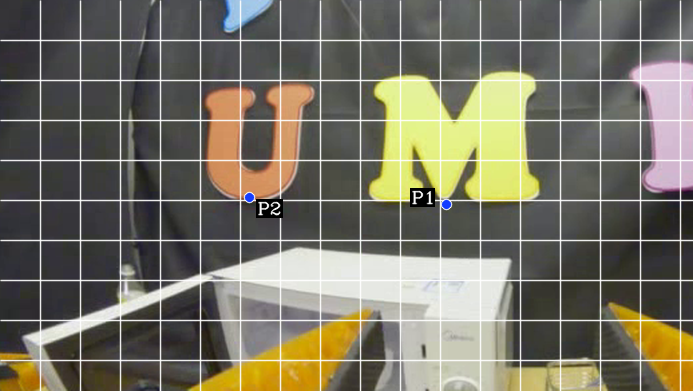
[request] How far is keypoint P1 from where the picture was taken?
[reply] Approx. 82.9 cm
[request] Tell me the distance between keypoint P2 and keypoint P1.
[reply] Approx. 46.1 cm
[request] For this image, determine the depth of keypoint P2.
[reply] Approx. 100.2 cm
